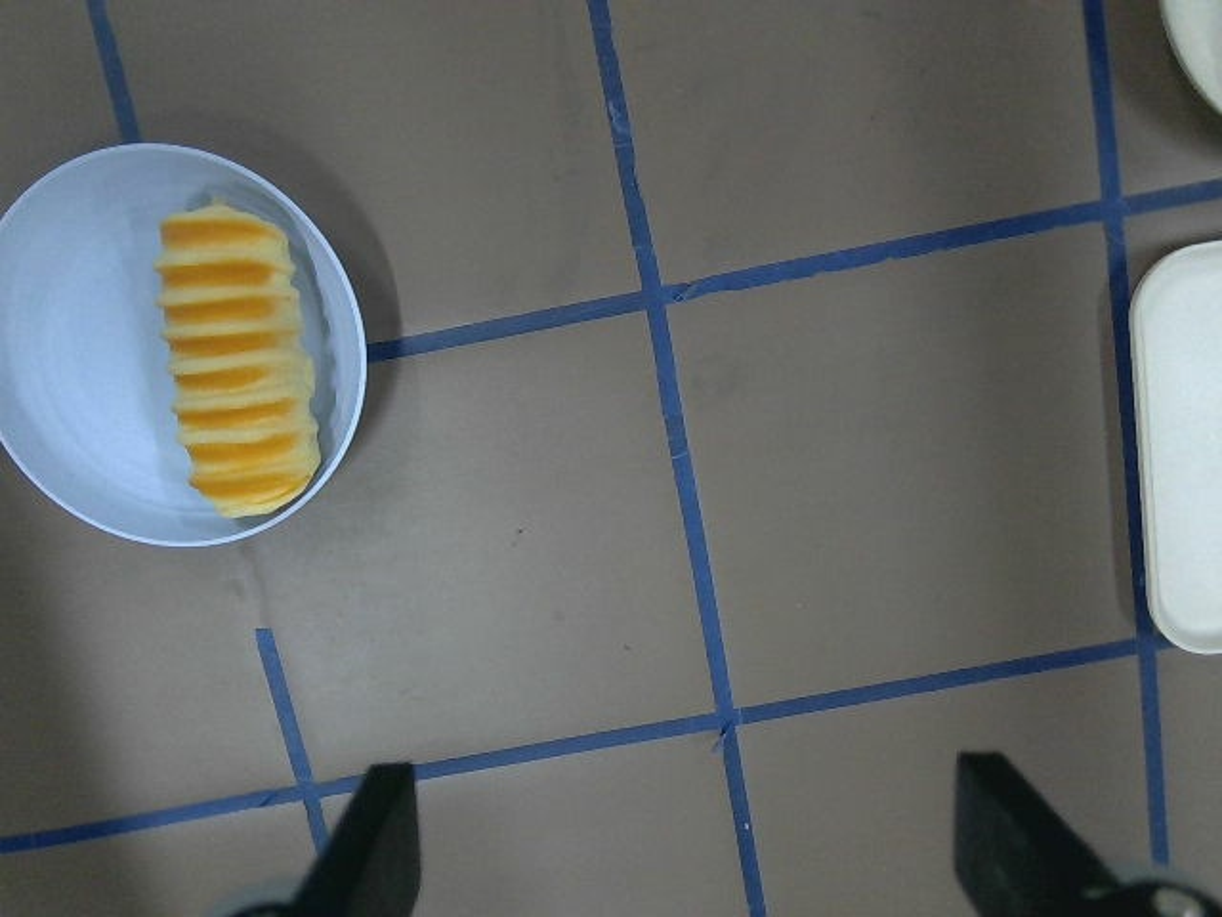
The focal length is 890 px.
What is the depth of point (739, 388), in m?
0.469
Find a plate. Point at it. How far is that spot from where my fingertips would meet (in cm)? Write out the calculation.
Where the fingertips would meet: at (680, 778), depth ~ 16.0 cm
Plate: at (86, 386), depth ~ 46.7 cm
Forward = object depth - fingertip depth = 46.7 - 16.0 = 30.7 cm
Right of the fingertips ~ -29.0 cm
Down from the fingertips ~ -9.5 cm
Straight-line distance = sqrt(forward**2 + right**2 + down**2) = sqrt(30.7**2 + (-29.0)**2 + (-9.5)**2) = 43.3 cm
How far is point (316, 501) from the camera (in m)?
0.482
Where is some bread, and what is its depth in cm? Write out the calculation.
Location: (239, 363)
Opposite edges: (217, 205), (261, 513)
Size in the image = sqrt((261 - 217)**2 + (513 - 205)**2) = 311 px
Real size ~ 15.0 cm
Depth = focal length * real size / size in the image = 890 * 15.0 / 311 = 42.9 cm
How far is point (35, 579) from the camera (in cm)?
49.1
